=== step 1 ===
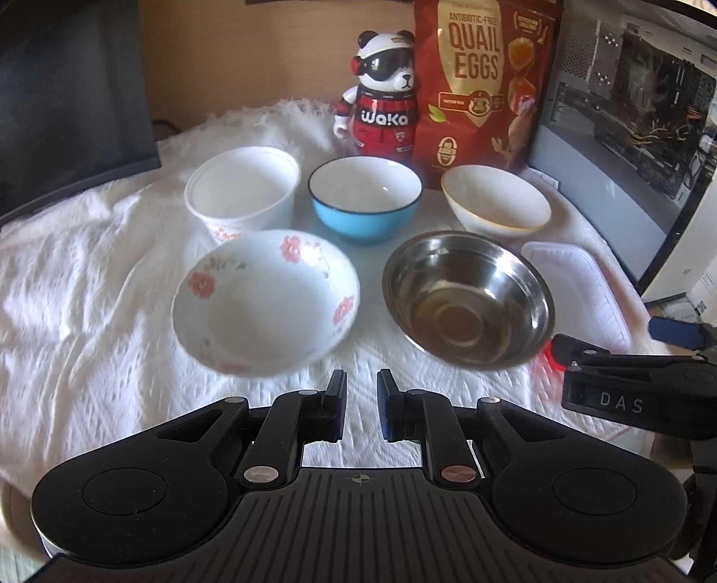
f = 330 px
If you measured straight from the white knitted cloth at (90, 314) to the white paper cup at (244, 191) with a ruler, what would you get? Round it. 26 cm
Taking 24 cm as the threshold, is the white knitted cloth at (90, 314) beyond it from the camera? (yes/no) yes
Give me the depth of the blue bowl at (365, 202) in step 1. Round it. 44 cm
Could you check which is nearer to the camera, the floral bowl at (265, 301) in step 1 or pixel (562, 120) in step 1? the floral bowl at (265, 301) in step 1
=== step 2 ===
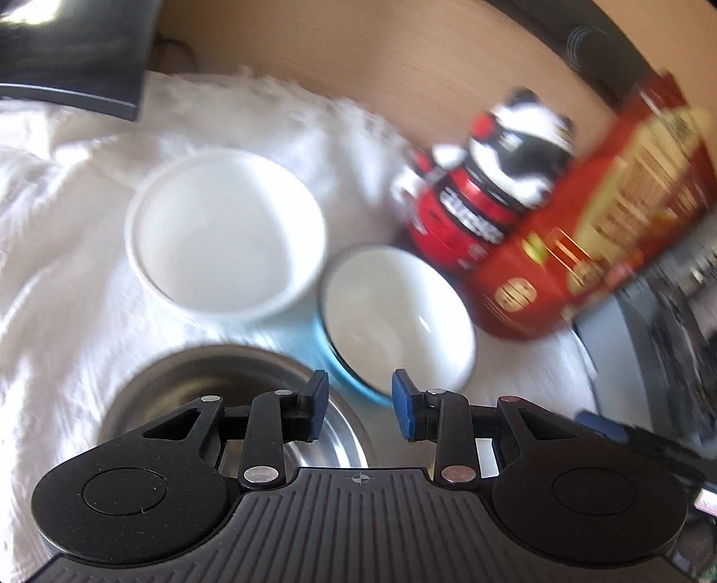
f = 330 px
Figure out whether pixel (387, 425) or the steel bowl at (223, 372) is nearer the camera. the steel bowl at (223, 372)
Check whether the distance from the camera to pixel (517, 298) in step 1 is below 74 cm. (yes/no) yes
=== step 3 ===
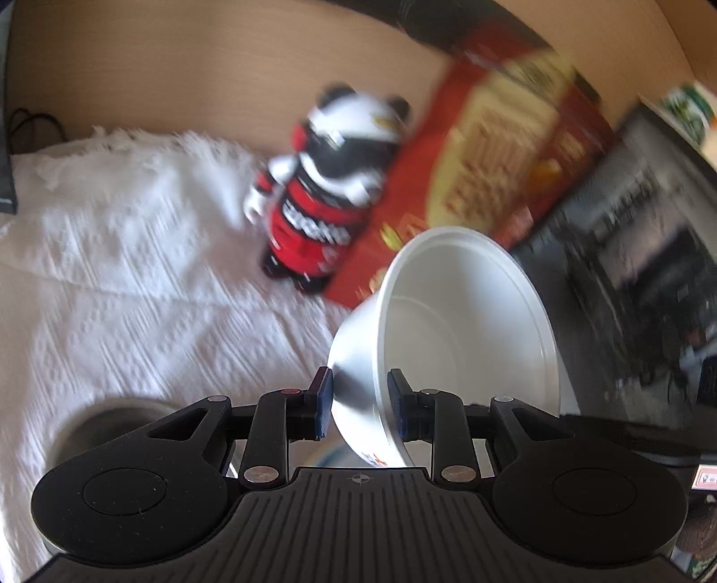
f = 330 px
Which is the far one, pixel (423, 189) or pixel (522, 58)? pixel (423, 189)
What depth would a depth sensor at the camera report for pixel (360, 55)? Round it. 28 cm
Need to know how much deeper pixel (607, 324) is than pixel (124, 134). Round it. 6 cm
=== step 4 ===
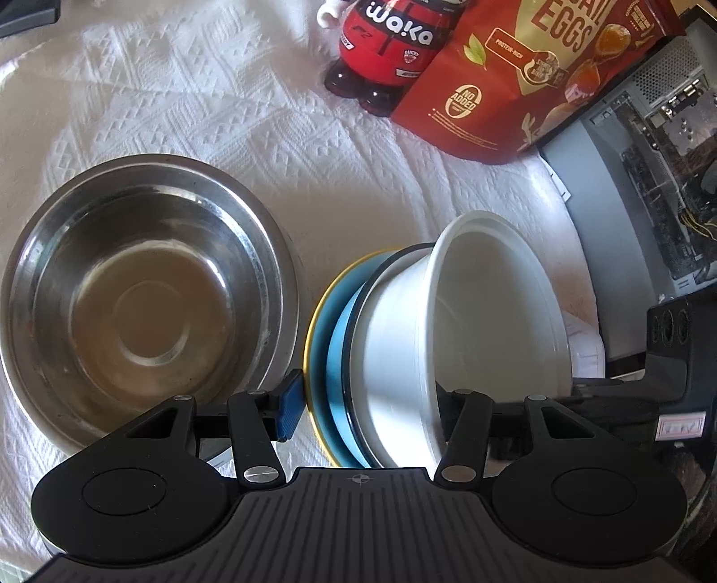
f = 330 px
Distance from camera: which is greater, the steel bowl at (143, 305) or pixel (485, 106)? pixel (485, 106)
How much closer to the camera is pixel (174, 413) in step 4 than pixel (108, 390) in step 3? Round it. 16 cm
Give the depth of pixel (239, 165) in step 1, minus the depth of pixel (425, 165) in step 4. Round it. 7 cm
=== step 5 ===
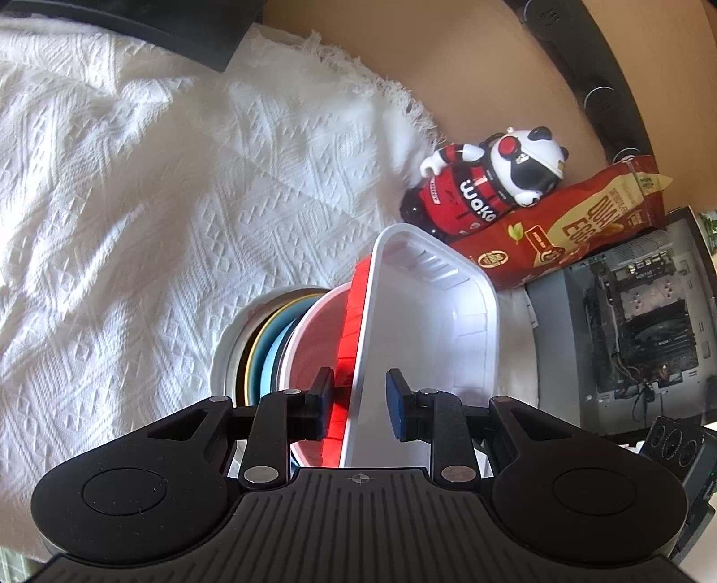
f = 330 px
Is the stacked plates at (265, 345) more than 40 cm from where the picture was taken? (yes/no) no
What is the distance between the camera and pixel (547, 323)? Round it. 57 cm
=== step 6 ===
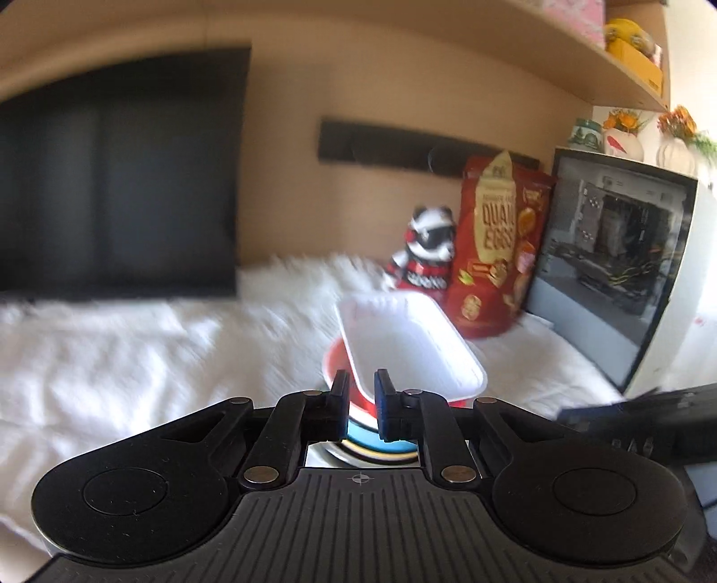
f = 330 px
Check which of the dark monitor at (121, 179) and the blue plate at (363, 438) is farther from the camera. the dark monitor
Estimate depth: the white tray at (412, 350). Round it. 36 cm
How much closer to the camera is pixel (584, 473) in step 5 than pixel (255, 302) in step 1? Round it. 30 cm
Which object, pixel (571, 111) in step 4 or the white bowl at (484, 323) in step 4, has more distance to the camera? pixel (571, 111) in step 4
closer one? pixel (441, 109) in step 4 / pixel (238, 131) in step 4 pixel (238, 131) in step 4
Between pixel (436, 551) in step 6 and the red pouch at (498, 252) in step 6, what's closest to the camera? pixel (436, 551) in step 6
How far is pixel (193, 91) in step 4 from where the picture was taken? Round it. 24 cm
